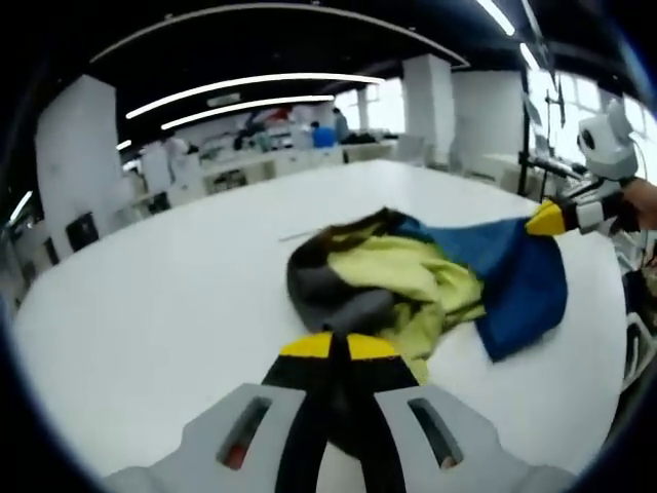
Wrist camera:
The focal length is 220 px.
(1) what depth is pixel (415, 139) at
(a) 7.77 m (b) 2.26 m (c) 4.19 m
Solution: (b) 2.26 m
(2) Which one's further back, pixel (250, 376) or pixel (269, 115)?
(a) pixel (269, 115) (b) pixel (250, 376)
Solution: (a) pixel (269, 115)
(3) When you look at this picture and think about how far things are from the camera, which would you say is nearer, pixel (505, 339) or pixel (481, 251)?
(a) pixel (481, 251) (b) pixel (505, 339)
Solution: (b) pixel (505, 339)
